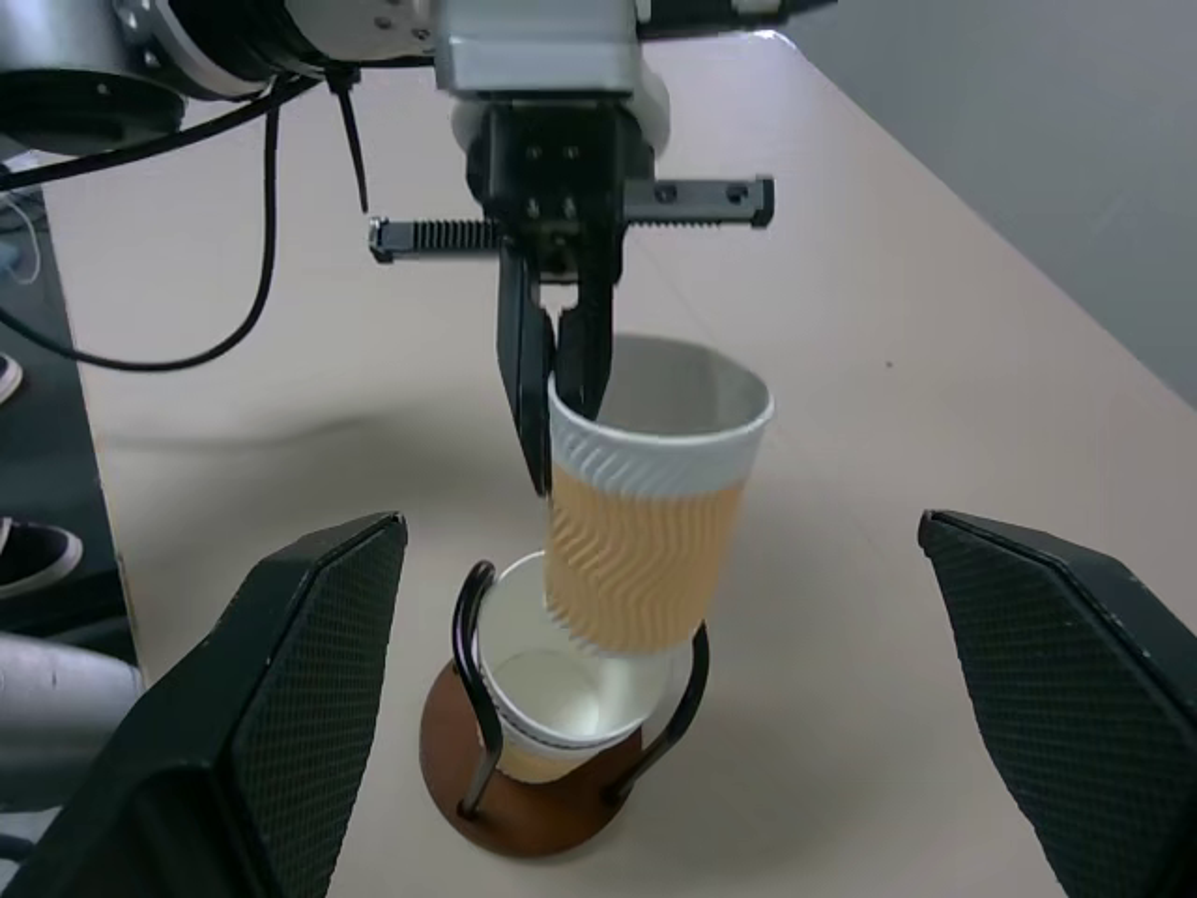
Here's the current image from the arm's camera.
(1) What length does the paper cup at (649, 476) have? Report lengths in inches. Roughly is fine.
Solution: 4 in
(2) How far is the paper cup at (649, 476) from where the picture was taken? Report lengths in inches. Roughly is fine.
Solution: 7 in
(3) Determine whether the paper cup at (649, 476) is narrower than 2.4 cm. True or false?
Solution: false
